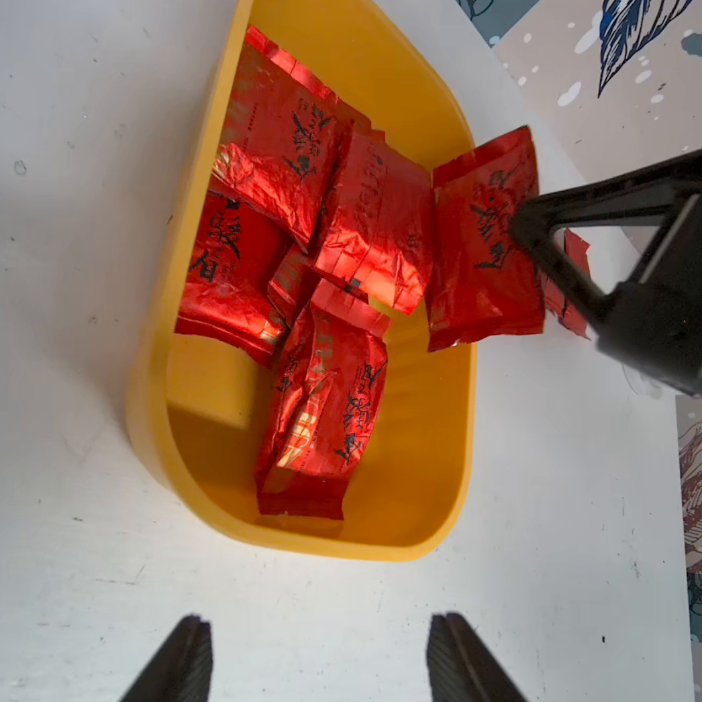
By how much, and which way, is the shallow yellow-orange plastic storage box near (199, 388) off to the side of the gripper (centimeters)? left 5.7 cm
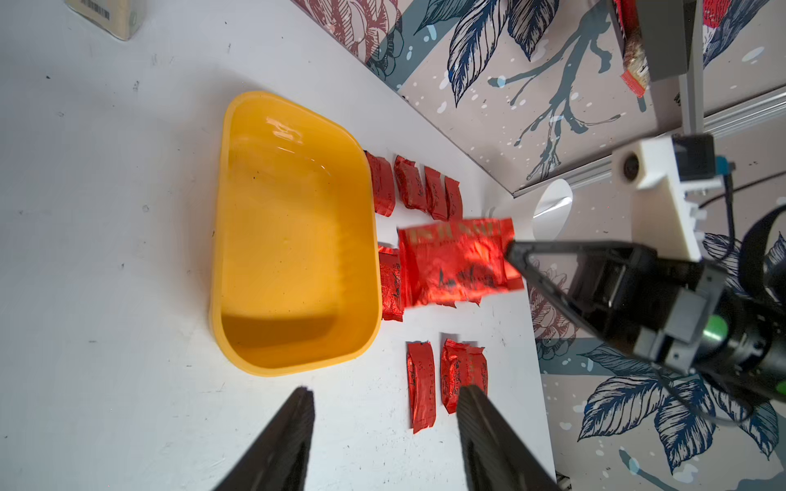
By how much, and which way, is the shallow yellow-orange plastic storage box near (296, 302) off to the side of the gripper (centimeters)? left 10.0 cm
